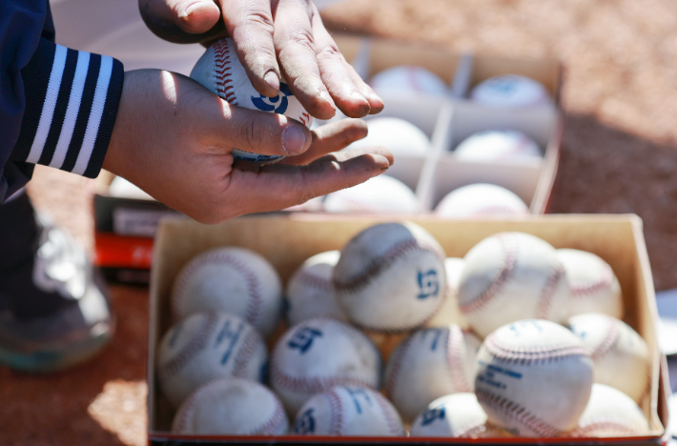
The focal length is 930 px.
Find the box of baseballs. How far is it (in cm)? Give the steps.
Pixel: (454, 132)
Opposite edges: (317, 123), (561, 136)
Size in pixels = √((561 - 317)² + (136 - 123)²) = 244 px
Actual size ≈ 22.6 cm
Depth = focal length × actual size / size in pixels = 930 × 22.6 / 244 = 86.1 cm
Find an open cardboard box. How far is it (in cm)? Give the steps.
Pixel: (464, 117)
Opposite edges: (333, 35), (556, 172)
Size in pixels = √((556 - 333)² + (172 - 35)²) = 262 px
Actual size ≈ 24.7 cm
Depth = focal length × actual size / size in pixels = 930 × 24.7 / 262 = 87.7 cm
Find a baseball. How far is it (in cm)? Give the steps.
Pixel: (242, 91)
Opposite edges: (204, 53), (309, 127)
Size in pixels = √((309 - 204)² + (127 - 53)²) = 128 px
Actual size ≈ 6.3 cm
Depth = focal length × actual size / size in pixels = 930 × 6.3 / 128 = 45.8 cm
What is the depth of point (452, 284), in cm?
63.2
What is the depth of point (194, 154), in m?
0.44
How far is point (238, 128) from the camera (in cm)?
42.1
